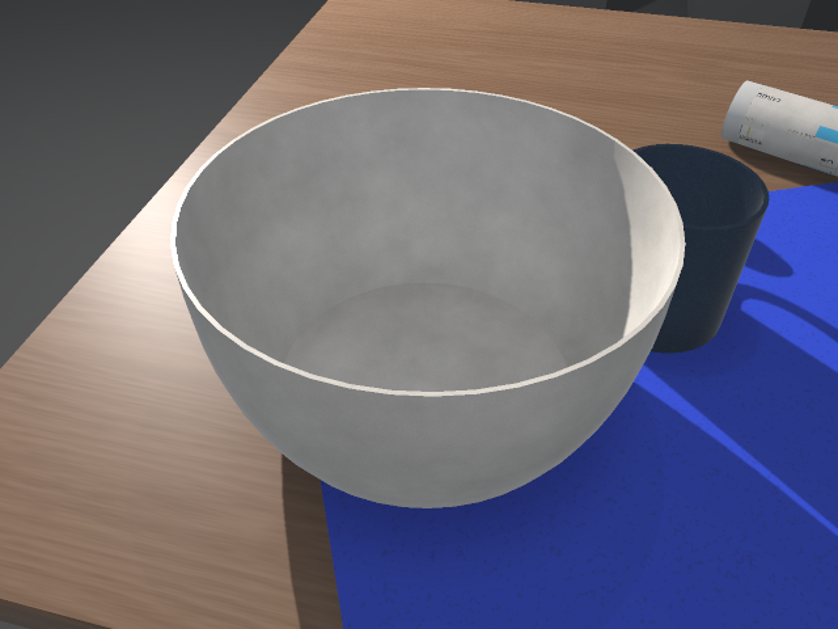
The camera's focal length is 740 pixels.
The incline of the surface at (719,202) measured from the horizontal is 90°.
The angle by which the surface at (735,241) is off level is 90°.
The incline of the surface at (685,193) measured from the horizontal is 90°.
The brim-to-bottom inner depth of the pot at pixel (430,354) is 0.13m.
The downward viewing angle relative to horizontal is 43°.
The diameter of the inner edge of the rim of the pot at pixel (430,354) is 0.24m.
